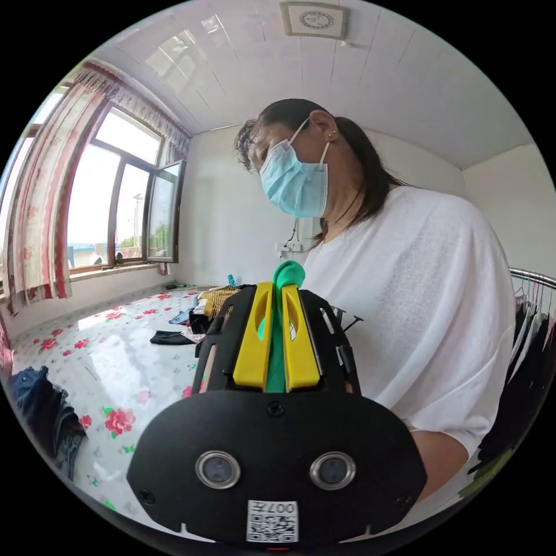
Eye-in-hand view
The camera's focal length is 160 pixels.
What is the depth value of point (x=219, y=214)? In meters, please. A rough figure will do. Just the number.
2.2
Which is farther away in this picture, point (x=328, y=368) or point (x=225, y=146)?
point (x=225, y=146)
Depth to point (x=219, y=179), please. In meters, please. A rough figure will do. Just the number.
2.1
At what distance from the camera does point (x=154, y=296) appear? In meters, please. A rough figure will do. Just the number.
1.7
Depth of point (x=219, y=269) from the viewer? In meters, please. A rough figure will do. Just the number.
2.4
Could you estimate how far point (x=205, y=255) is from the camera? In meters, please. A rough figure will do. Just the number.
2.3
